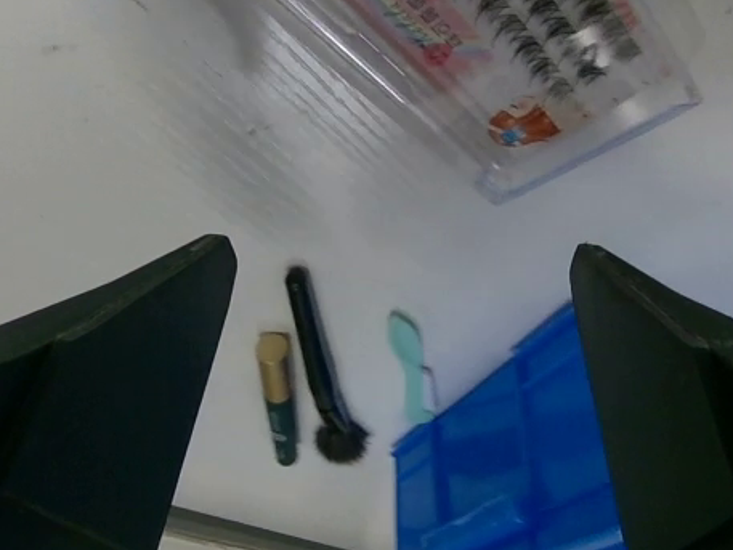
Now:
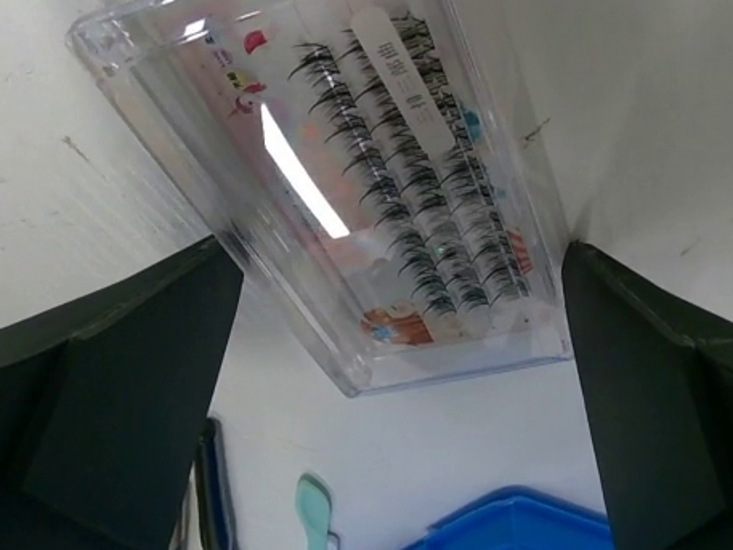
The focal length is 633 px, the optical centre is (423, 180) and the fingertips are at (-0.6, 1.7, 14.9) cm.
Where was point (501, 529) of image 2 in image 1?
[573, 336]
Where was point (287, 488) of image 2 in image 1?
[379, 325]
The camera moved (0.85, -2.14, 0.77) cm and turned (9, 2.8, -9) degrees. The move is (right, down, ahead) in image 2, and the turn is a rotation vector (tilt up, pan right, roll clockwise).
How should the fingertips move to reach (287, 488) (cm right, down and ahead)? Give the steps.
Same point in image 1: (379, 325)
Lens distortion: small
With the camera's turn undone = (379, 325) rotated by (-9, -2.8, 9) degrees = (313, 423)
Parallax in y = 423 - 488 = -65 px
Pixels from centre = 423 - 180 = 243 px
Depth = (focal length * move down - pixels from centre * move ahead) / parallax = (633 * (-2.14) - 243 * 0.77) / (-65) = (-1354.62 - 187.11) / (-65) = -1541.73 / (-65) = 23.7 cm
Right of the camera = (x - centre x) * depth / focal length = (287 - 423) * 23.7 / 633 = -5.1 cm
Down from the camera = (y - centre y) * depth / focal length = (488 - 180) * 23.7 / 633 = 11.5 cm
From the fingertips = (right, down, depth) - fingertips = (-5.1, 11.5, 23.7) - (-0.6, 1.7, 14.9) = (-4.5, 9.8, 8.8) cm
Between the fingers? no
